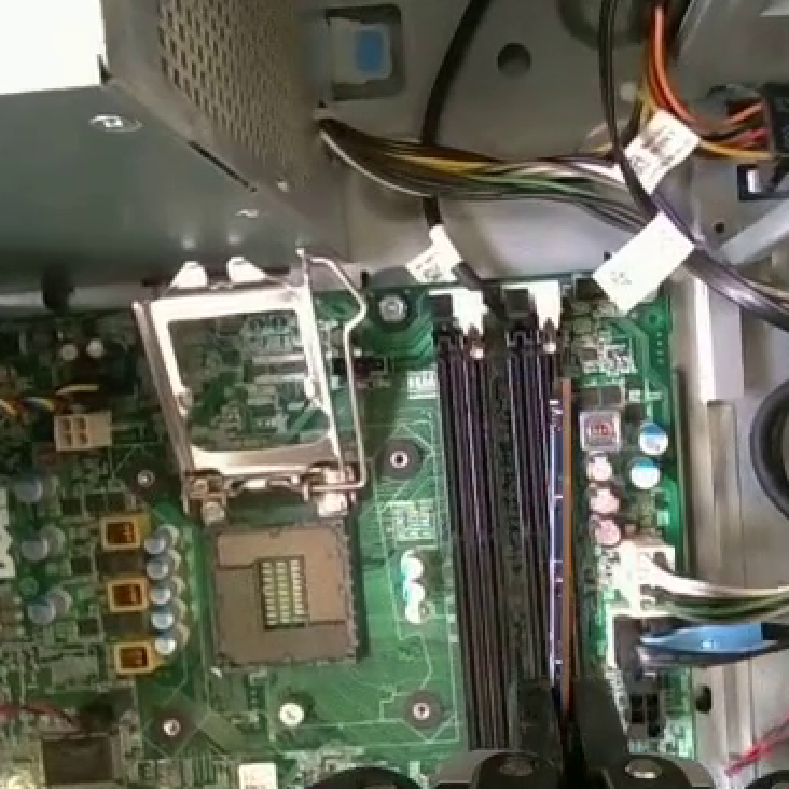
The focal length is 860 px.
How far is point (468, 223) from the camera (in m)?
0.25
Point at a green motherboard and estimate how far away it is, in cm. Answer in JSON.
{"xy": [320, 652], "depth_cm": 25.1}
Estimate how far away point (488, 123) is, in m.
0.25
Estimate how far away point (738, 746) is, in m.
0.26
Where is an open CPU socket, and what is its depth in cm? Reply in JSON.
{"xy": [279, 583], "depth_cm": 25.0}
